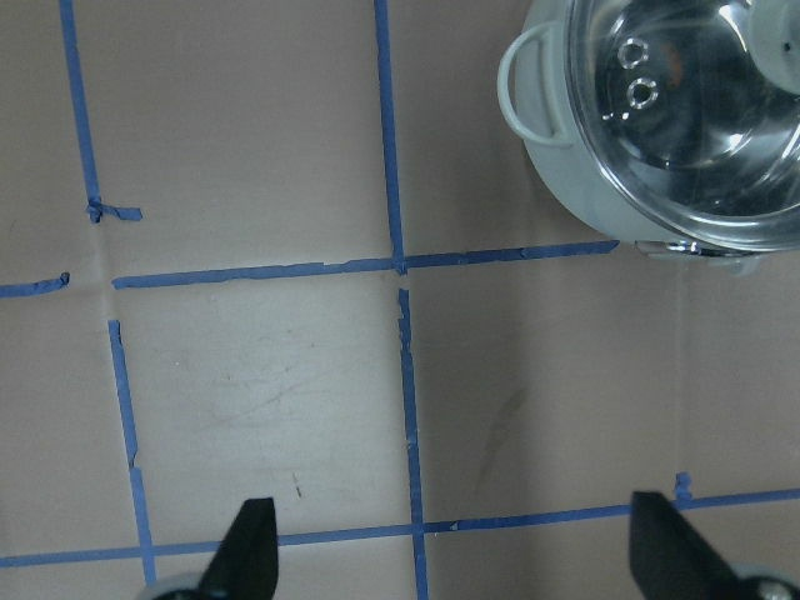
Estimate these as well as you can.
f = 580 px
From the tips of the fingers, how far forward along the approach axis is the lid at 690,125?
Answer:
27.9 cm
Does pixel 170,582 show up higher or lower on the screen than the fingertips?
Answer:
lower
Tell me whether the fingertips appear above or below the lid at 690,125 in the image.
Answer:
below
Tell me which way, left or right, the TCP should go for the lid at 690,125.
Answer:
right
